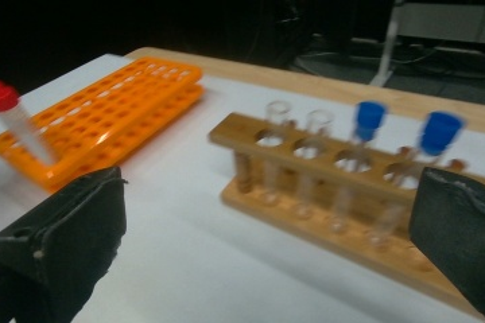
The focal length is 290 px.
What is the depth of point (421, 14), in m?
1.350
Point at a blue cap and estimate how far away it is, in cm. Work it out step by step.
Position in the image: (443, 124)
Edges: (426, 124), (450, 140)
Span in the image = √((450 − 426)² + (140 − 124)²) = 29 px
Physical span ≈ 1.4 cm
Distance = focal length × physical span ÷ span in the image = 290 × 1.4 ÷ 29 = 14.0 cm
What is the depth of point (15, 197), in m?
0.320
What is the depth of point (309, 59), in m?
1.911
